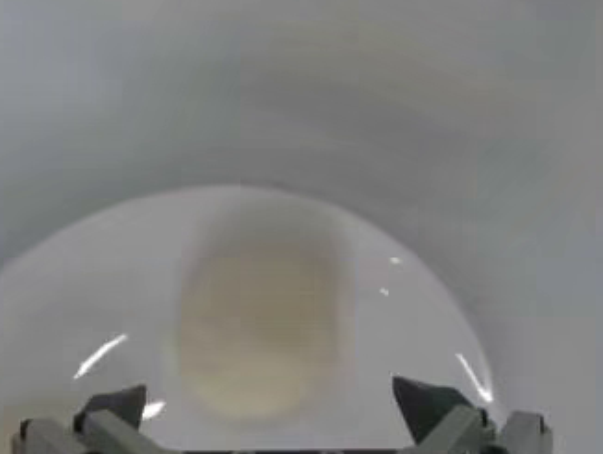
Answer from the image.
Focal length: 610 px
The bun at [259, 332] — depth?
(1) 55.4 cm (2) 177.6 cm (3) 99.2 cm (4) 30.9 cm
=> (4) 30.9 cm
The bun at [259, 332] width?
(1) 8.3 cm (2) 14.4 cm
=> (1) 8.3 cm
